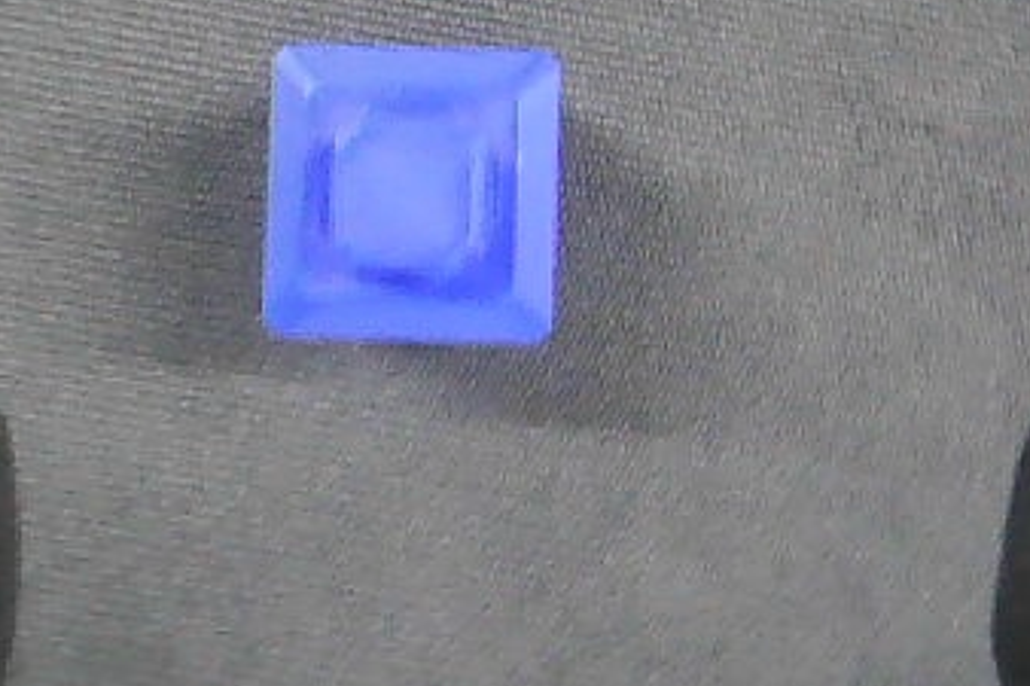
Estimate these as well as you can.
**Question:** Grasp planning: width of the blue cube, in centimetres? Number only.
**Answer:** 4.5

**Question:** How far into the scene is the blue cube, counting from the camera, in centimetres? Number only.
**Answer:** 21.5

